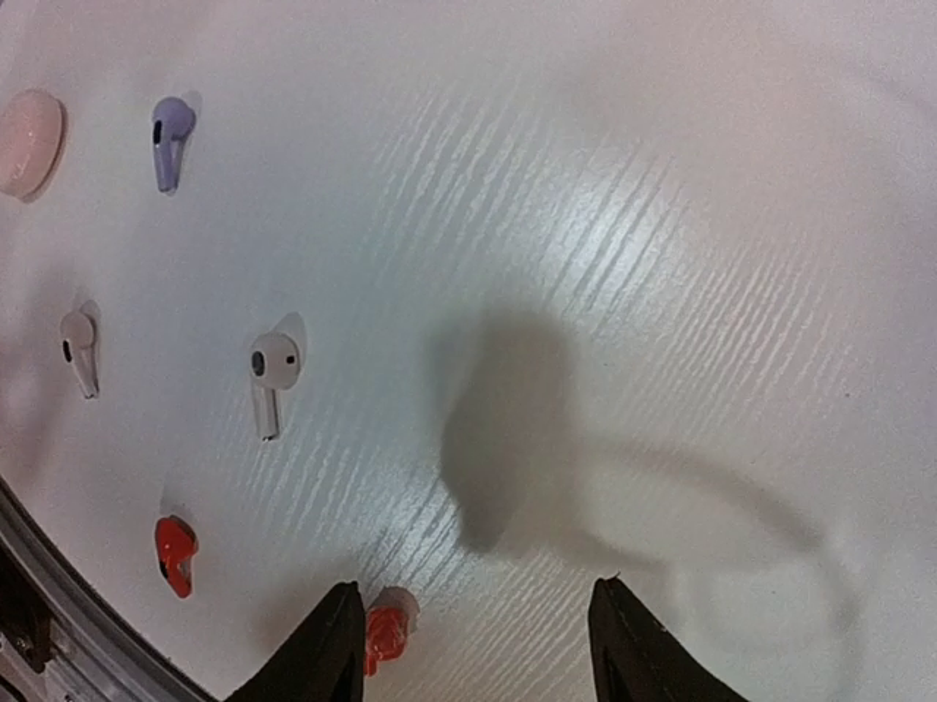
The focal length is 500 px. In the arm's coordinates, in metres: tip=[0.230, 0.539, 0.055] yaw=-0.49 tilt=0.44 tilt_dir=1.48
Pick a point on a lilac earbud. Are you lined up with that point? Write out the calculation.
Lilac earbud: at (172, 142)
Spot straight below the gripper: (500, 535)
Offset right in the image: about -0.103 m
Offset up in the image: about 0.122 m
Image right, in the arm's axes = (cos(yaw), sin(yaw)) = (cos(-0.49), sin(-0.49)) = (0.882, -0.471)
Image up, in the arm's axes = (-sin(yaw), cos(yaw)) = (0.471, 0.882)
Move = offset right * image right + offset up * image up = -0.103 * (0.882, -0.471) + 0.122 * (0.471, 0.882) = (-0.033, 0.156) m
New position = tip + move = (0.230, 0.539) + (-0.033, 0.156) = (0.197, 0.695) m
Distance to move = sqrt((-0.033)^2 + 0.156^2) = 0.159 m
Lined up (within 0.02 m)? 0.159 >= 0.02, so no
